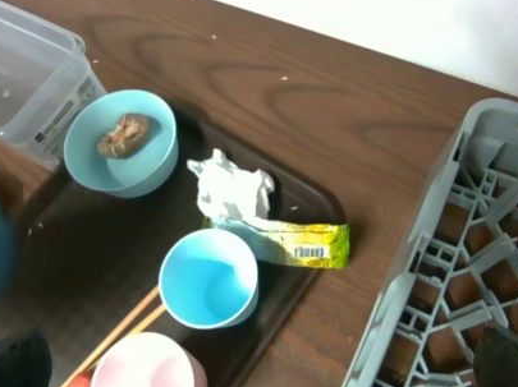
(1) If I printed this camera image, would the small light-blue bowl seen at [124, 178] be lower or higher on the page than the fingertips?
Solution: higher
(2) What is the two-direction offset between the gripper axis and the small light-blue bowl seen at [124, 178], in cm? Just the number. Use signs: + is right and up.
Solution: (-16, -9)
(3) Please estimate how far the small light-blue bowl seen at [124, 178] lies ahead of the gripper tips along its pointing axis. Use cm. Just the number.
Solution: 36
